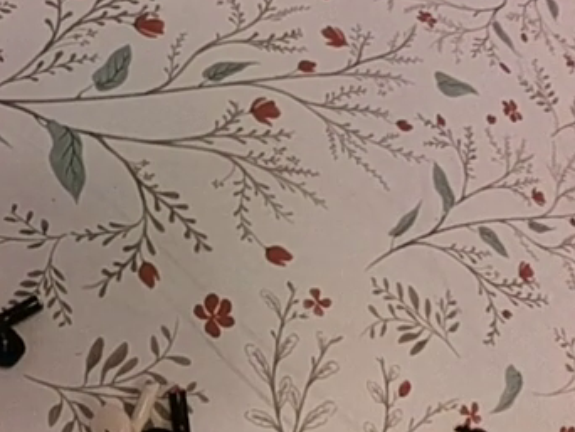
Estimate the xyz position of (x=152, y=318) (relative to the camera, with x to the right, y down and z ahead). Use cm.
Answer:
(-5.2, 4.1, 21.8)

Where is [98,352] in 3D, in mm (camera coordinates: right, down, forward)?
(-70, 52, 205)

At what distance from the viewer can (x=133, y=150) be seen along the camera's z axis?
0.244 metres

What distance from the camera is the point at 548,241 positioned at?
0.313 metres

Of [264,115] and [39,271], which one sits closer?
[39,271]

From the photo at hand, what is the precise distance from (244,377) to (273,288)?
4.0 cm

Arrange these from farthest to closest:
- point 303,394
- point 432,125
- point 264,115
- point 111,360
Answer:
point 432,125 → point 264,115 → point 303,394 → point 111,360

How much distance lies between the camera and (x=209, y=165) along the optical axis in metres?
0.254

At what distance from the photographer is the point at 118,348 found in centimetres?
20.8

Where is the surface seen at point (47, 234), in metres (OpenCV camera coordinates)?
(-0.095, 0.008, 0.215)

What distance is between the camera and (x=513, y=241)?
30.2 cm

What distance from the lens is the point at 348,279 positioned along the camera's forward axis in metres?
0.256

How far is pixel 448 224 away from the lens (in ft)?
0.951

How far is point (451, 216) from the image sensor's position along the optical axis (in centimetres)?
29.3

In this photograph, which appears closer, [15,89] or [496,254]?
[15,89]

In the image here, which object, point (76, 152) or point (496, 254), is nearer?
point (76, 152)

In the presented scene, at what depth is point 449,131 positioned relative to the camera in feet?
1.043

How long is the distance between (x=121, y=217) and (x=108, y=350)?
0.183 feet

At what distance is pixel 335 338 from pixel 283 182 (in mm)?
75

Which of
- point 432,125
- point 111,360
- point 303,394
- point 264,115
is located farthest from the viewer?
point 432,125

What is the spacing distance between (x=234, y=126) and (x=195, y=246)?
0.064 m

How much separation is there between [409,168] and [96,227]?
0.161 meters

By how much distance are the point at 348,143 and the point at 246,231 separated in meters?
0.076
